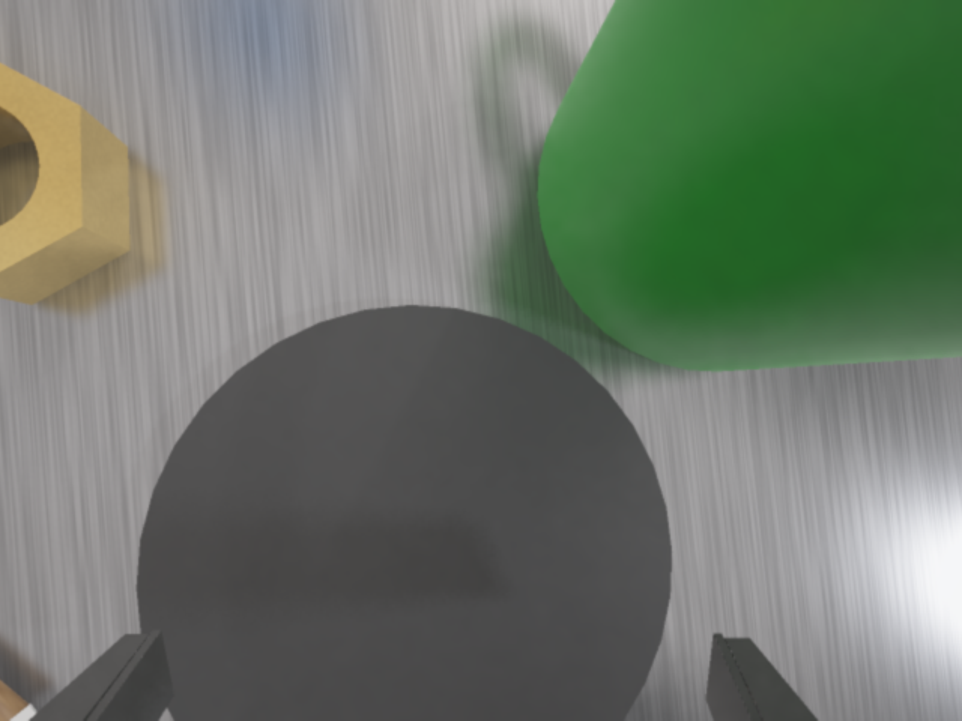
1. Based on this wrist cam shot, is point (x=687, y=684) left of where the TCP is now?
no
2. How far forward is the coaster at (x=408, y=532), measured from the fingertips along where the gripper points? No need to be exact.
1 inch in the pointing direction.
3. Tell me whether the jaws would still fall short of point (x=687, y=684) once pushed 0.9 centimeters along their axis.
yes
